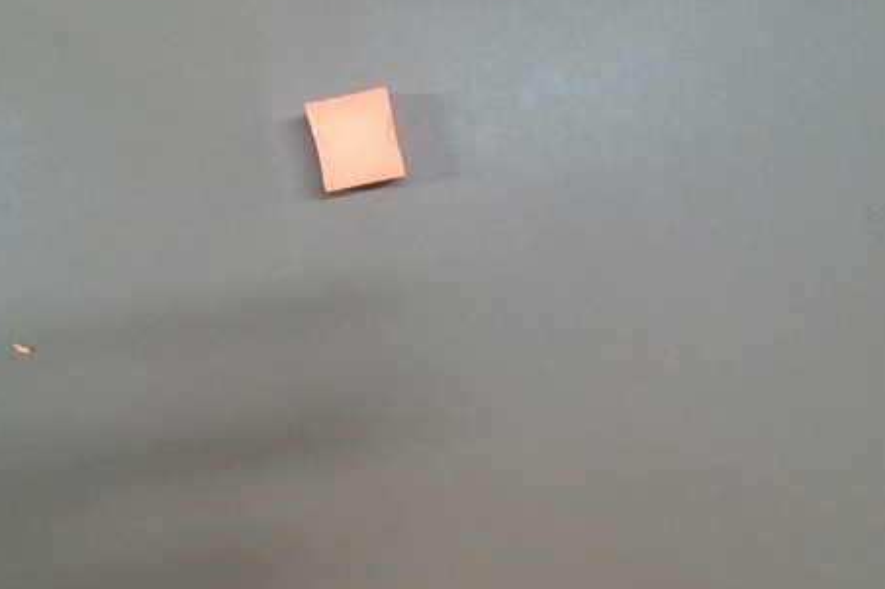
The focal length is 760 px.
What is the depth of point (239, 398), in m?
0.64
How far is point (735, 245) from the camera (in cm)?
61.6
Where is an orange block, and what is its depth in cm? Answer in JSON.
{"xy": [353, 128], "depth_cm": 55.5}
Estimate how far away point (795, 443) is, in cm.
65.3
